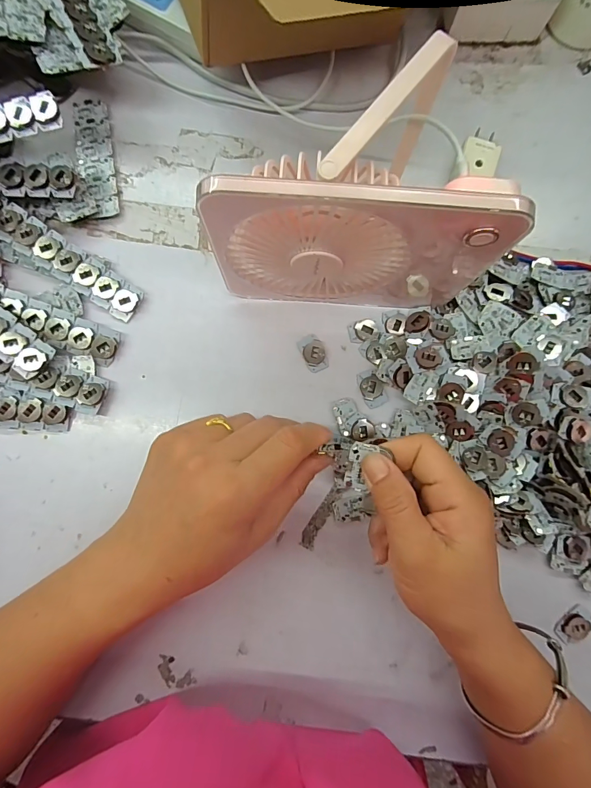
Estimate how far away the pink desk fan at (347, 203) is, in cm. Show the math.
Edge pixels: (196, 210), (456, 45)
Actual span ~ 20.4 cm
Span in pixels = sqrt((456 - 196)**2 + (210 - 45)**2) = 308 px
Focal length ~ 370 px
Distance = focal length * actual span / span in pixels = 370 * 20.4 / 308 = 24.5 cm
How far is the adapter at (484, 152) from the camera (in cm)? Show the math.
Edge pixels: (480, 127), (480, 176)
Actual span ~ 4.2 cm
Span in pixels = 176 - 127 = 49 px
Distance = focal length * actual span / span in pixels = 370 * 4.2 / 49 = 31.7 cm
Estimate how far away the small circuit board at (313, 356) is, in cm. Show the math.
Edge pixels: (307, 335), (321, 370)
Actual span ~ 3.1 cm
Span in pixels = sqrt((321 - 307)**2 + (370 - 335)**2) = 38 px
Distance = focal length * actual span / span in pixels = 370 * 3.1 / 38 = 30.2 cm
